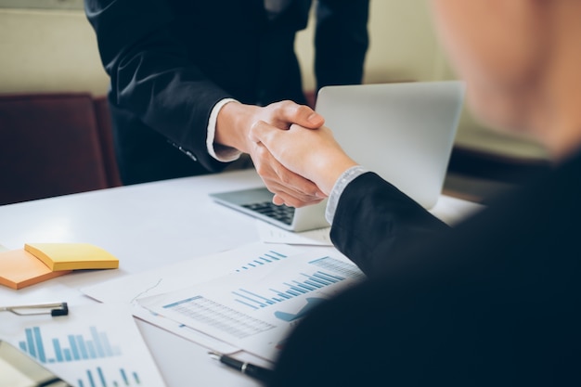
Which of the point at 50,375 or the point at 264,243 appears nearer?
the point at 50,375

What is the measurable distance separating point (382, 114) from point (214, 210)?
40 centimetres

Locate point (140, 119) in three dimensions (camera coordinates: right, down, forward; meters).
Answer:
(-0.34, -0.17, 1.49)

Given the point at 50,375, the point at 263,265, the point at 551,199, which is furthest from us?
the point at 263,265

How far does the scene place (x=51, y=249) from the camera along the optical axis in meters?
1.01

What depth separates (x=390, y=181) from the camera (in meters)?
1.28

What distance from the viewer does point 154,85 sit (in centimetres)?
133

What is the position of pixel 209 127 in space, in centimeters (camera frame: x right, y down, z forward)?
(-16, -13, 126)

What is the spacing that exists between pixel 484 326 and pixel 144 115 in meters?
1.17

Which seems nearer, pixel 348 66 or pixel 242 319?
pixel 242 319

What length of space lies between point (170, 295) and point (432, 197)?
2.37ft

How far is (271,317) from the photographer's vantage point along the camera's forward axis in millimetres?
843

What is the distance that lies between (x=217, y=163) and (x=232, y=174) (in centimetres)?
35

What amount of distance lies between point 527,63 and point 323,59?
1.73m

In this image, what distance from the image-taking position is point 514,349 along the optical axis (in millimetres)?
313

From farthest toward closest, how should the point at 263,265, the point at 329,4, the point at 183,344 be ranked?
the point at 329,4 > the point at 263,265 > the point at 183,344

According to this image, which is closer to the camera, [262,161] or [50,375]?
[50,375]

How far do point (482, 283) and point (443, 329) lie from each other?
0.03 m

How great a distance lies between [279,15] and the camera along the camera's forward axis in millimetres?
1758

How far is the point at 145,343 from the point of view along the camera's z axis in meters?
0.77

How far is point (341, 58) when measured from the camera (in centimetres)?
201

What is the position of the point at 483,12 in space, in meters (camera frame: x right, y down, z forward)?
(0.10, -0.10, 0.35)

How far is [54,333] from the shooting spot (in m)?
0.77
